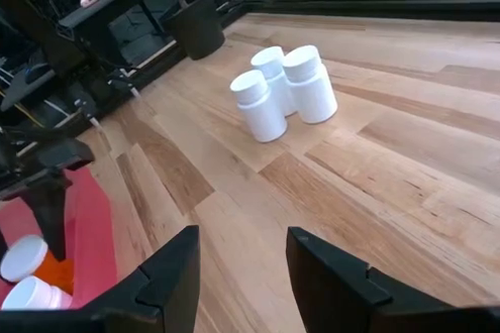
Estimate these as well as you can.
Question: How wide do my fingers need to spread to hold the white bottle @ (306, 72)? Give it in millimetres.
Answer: The white bottle @ (306, 72): about 38 millimetres.

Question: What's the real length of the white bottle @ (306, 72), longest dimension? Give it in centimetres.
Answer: Maybe 7.8 centimetres.

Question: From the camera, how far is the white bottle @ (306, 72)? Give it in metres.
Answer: The depth is 0.313 metres.

